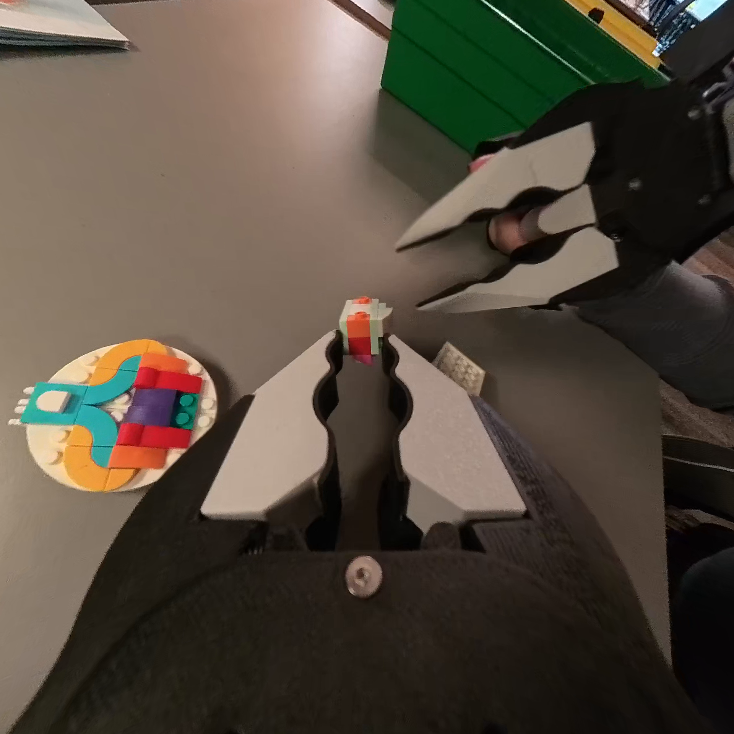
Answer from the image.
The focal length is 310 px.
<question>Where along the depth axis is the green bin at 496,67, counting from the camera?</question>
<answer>Around 287 mm.</answer>
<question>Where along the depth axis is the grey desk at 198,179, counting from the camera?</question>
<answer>Around 208 mm.</answer>
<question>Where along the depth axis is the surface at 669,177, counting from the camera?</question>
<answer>Around 148 mm.</answer>
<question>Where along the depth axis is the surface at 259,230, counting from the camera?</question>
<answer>Around 206 mm.</answer>
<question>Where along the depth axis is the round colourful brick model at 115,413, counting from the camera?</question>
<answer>Around 125 mm.</answer>
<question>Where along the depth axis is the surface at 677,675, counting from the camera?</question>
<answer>Around 237 mm.</answer>
